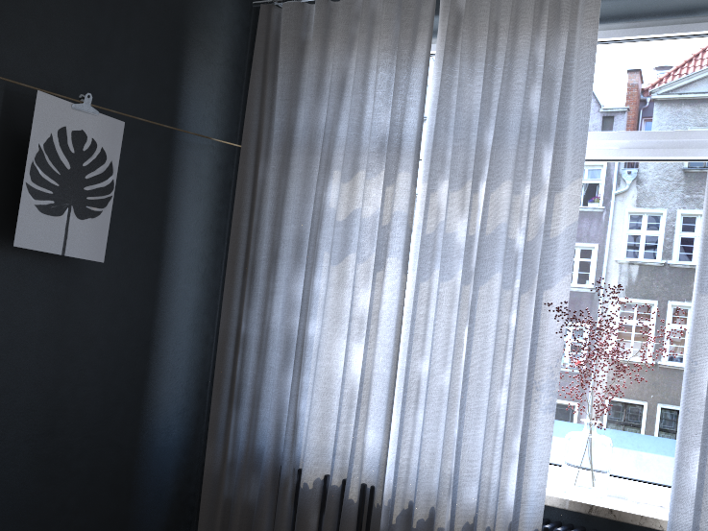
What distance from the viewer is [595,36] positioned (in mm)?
3080

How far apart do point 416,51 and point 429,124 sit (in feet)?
1.10

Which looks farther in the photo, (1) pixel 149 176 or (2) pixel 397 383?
(1) pixel 149 176

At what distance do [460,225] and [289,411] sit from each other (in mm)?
1094

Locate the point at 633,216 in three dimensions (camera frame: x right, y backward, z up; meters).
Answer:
(1.10, -3.30, 0.19)

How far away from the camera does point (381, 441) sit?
3382 mm

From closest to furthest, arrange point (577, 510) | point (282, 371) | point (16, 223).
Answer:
1. point (577, 510)
2. point (16, 223)
3. point (282, 371)

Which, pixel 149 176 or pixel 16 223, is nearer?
pixel 16 223

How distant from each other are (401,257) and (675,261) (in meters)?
1.06

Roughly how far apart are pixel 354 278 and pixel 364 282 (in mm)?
47

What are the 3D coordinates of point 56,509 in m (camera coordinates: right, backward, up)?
(-1.19, -3.44, -0.98)

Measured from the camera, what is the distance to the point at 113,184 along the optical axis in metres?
3.46

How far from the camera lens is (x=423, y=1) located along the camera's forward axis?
3.53 metres

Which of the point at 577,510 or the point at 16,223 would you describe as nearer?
the point at 577,510

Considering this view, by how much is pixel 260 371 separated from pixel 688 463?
1845mm

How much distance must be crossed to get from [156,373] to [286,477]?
77cm

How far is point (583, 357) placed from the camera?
308 cm

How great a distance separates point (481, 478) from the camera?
306 centimetres

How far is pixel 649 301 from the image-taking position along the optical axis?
323 cm

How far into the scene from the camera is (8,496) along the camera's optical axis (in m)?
3.26

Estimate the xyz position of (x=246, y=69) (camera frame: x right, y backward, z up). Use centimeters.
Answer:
(-52, -422, 95)

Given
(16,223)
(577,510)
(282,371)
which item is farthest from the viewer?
(282,371)

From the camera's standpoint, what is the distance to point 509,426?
3017 mm
